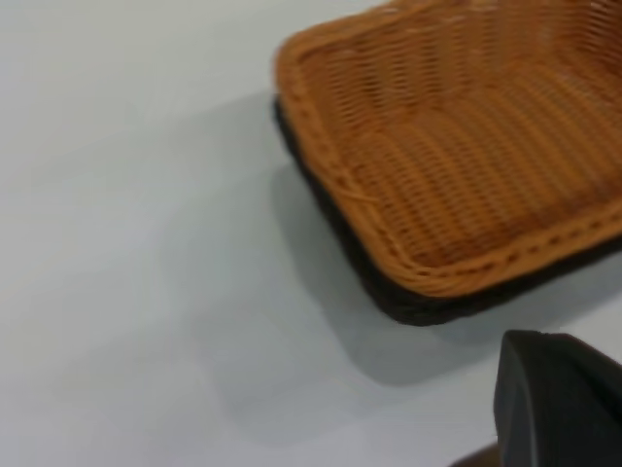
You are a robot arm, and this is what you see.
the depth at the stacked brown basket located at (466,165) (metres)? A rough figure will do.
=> 0.43 metres
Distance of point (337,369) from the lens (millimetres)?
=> 432 millimetres
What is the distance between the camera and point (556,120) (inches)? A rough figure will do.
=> 18 inches
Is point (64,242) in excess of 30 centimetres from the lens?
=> yes
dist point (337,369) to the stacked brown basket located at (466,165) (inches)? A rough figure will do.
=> 7 inches
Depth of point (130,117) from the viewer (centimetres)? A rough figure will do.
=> 54 centimetres
